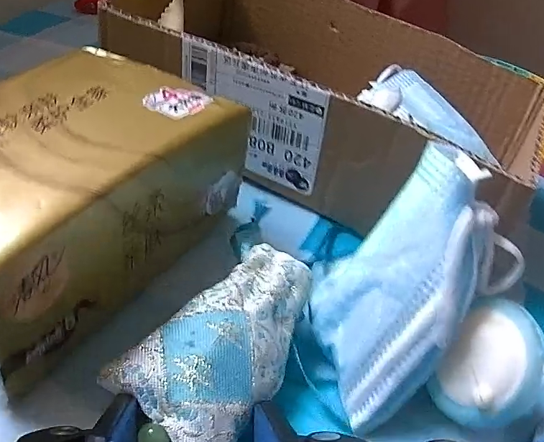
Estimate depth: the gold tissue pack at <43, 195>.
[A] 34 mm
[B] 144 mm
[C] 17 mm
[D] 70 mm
[B]
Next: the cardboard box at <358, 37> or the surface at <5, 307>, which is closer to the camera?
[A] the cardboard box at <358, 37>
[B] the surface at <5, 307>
[B]
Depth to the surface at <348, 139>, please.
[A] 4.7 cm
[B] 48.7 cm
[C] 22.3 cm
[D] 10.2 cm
[C]
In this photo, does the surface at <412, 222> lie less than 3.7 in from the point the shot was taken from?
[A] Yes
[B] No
[B]
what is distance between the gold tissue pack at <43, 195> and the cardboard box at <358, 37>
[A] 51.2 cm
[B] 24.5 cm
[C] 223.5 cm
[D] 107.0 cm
[B]
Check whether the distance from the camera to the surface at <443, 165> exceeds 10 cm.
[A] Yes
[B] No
[A]
